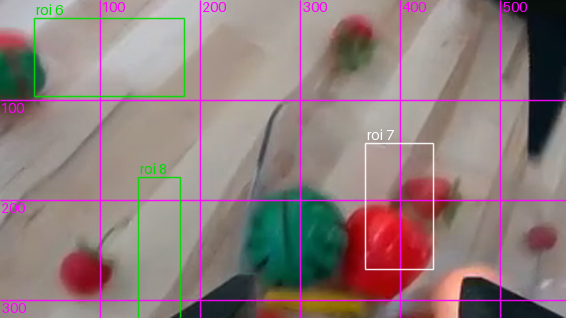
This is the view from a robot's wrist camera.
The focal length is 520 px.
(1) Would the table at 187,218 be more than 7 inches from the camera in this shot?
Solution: Yes
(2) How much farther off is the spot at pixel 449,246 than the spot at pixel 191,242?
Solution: 2.1 inches, approximately.
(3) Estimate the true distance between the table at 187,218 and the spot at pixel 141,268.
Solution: Best guess: 1.7 inches.
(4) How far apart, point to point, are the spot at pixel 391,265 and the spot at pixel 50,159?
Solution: Straight line: 8.5 inches.
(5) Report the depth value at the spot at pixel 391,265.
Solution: Close to 11.9 inches.
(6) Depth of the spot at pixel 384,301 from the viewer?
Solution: 13.5 inches, roughly.
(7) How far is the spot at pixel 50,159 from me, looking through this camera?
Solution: Maybe 12.9 inches.
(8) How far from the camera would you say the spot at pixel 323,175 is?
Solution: Approximately 14.9 inches.
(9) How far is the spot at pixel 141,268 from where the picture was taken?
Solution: It's 12.3 inches away.
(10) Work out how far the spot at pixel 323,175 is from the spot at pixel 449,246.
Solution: Roughly 4.3 inches.
